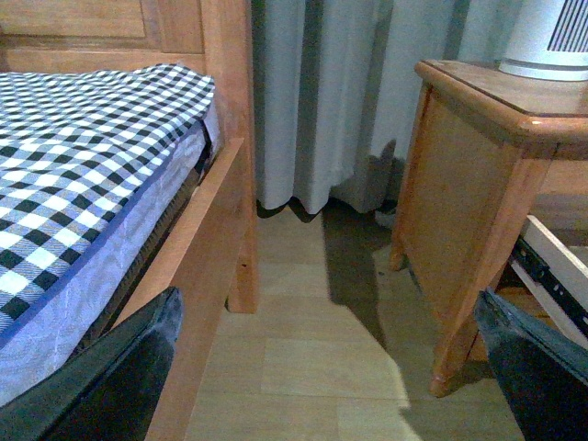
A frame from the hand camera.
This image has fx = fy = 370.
Prompt: Do you think the checked sheet seen at <74, 184> or the nightstand seen at <459, 203> is closer to the camera?
Response: the checked sheet

Prompt: what depth is the spot at pixel <236, 159> at
(Unit: metres)
Response: approx. 0.503 m

Prompt: Along the viewing direction, how far away is the spot at pixel <272, 387>, in metres?
Response: approx. 0.640 m

Prompt: How much further from the lens than the spot at pixel <99, 287> is the spot at pixel <398, 353>, in metres?
Response: approx. 0.472 m

